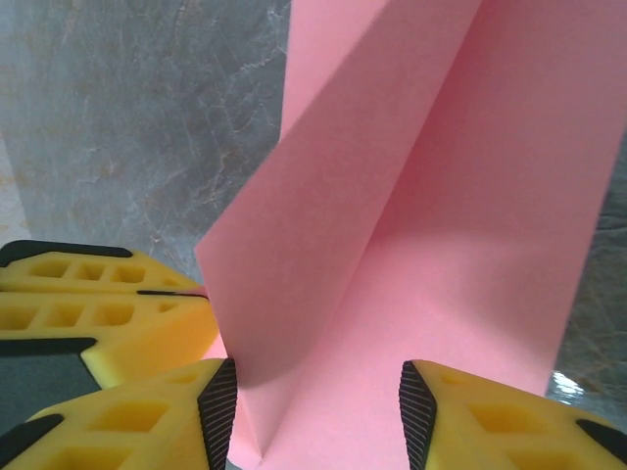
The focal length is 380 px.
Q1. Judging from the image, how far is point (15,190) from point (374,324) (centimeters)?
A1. It comes to 67.8 centimeters.

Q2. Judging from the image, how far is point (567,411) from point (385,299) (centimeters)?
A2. It comes to 6.4 centimeters.

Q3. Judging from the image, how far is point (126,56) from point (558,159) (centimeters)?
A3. It comes to 22.2 centimeters.

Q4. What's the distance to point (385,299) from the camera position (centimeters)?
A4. It's 12.5 centimeters away.

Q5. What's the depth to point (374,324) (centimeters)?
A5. It's 13.1 centimeters away.

